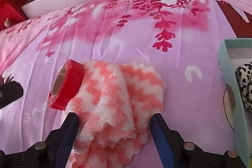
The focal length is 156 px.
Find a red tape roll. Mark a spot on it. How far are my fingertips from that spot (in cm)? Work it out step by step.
Where the fingertips would meet: pixel (114, 117), depth ≈ 12.9 cm
Red tape roll: pixel (67, 89), depth ≈ 13.8 cm
Forward = object depth − fingertip depth = 13.8 − 12.9 = 0.9 cm
Right of the fingertips ≈ -4.2 cm
Down from the fingertips ≈ -2.4 cm
Total distance = √(forward² + right² + down²) = √(0.9² + (-4.2)² + (-2.4)²) = 4.9 cm
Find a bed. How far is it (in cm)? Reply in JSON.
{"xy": [135, 18], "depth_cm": 22.6}
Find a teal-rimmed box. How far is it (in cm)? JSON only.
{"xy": [227, 71], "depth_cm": 11.9}
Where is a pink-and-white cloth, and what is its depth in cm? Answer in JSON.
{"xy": [112, 99], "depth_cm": 11.3}
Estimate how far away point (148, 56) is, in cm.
17.6
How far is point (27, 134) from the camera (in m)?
0.153
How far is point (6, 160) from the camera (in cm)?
6.2
